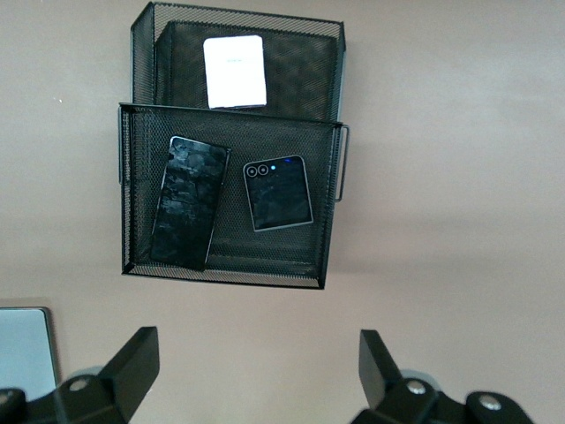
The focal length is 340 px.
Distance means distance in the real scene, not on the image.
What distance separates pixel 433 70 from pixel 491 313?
0.420 m

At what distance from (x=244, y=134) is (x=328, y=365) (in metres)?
0.432

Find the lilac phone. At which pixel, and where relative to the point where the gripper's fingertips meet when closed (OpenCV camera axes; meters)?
[236, 71], offset (-0.061, -0.269, 0.339)

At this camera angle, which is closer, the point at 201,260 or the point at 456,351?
the point at 201,260

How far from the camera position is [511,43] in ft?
1.661

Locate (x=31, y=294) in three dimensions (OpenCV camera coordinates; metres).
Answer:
(-0.426, 0.136, 0.568)

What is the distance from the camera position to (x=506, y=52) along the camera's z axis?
1.669 feet

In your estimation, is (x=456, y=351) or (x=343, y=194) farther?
(x=456, y=351)

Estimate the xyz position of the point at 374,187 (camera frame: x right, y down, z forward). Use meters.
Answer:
(0.143, -0.041, 0.544)

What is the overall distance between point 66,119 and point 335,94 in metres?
0.407

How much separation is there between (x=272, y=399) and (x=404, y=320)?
0.277m

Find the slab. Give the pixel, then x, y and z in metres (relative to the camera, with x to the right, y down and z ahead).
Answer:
(187, 201), at (-0.116, -0.014, 0.407)

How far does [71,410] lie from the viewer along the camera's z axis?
9.6 cm

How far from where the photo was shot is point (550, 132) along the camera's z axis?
532 millimetres

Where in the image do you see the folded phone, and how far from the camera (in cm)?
[278,193], 40.4 cm

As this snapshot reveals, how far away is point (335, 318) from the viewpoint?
0.586 m

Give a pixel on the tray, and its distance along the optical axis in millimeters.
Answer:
(222, 278), 414 millimeters

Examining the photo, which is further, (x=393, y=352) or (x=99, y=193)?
(x=393, y=352)

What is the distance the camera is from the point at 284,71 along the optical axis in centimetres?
50.7

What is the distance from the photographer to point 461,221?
1.828 ft

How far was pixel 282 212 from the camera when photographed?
408mm
